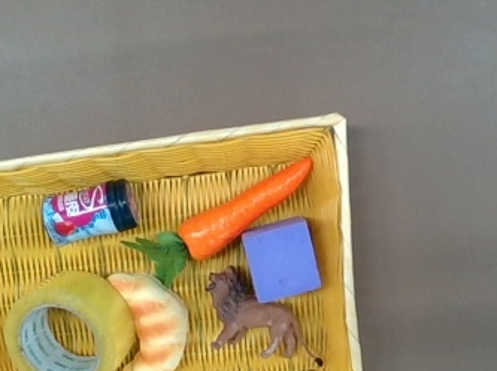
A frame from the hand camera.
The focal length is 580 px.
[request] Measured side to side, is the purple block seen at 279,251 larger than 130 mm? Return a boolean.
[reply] False
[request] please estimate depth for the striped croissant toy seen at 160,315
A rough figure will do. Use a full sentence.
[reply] The depth of the striped croissant toy seen at 160,315 is 549 mm.
